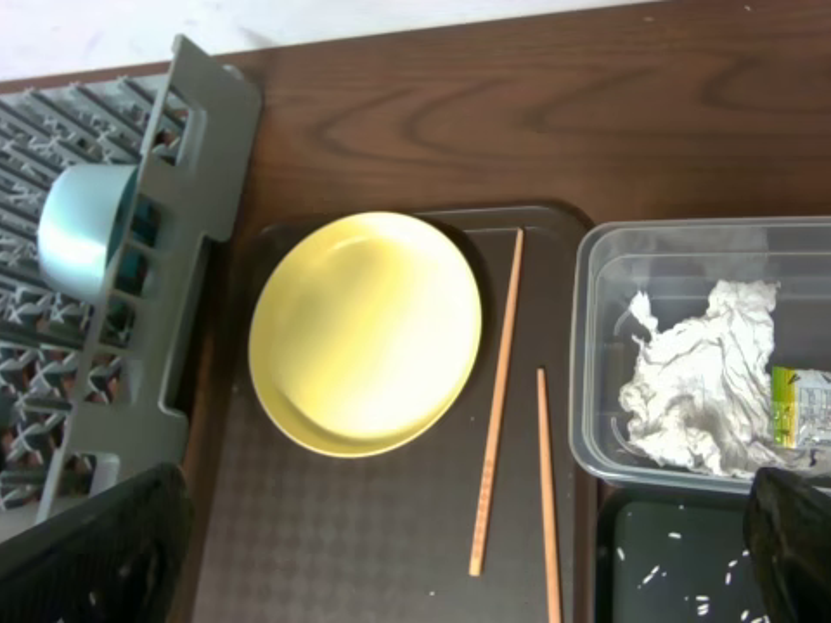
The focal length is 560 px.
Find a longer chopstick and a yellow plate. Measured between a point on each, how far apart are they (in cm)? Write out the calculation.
Longer chopstick: pixel (518, 256), depth ≈ 41.3 cm
Yellow plate: pixel (367, 312), depth ≈ 43.6 cm
Difference in the image plane ≈ 12.1 cm
Depth difference = 43.6 - 41.3 = 2.3 cm
Distance = √(difference in the image plane² + depth difference²) = √(12.1² + 2.3²) = 12.3 cm
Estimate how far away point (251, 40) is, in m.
0.55
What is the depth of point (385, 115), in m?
0.49
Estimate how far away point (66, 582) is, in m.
0.07
